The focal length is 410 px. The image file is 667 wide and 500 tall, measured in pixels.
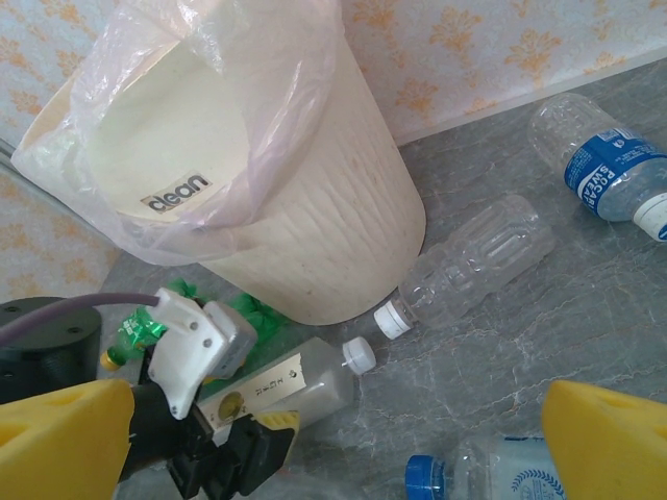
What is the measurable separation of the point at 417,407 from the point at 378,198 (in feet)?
0.597

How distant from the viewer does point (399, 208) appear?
389mm

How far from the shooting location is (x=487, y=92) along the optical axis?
522 mm

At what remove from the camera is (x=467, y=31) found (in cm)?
46.8

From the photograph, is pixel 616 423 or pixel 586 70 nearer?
pixel 616 423

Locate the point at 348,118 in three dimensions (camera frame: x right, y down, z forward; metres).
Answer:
(0.008, -0.098, 0.309)

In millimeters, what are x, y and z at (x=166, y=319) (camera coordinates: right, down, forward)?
(-116, 49, 275)

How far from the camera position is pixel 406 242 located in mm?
409

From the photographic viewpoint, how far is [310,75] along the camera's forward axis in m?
0.234

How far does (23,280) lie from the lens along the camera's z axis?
0.743 meters

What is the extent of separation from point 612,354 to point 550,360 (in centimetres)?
4.1

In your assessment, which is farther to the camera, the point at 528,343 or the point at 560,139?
the point at 560,139

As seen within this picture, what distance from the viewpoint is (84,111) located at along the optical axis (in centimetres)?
20.4

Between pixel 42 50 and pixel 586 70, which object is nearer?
pixel 586 70

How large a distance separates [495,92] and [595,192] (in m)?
0.254

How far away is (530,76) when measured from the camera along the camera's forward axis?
1.624 feet

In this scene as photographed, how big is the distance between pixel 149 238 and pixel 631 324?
13.63 inches

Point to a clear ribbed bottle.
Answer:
(474, 260)
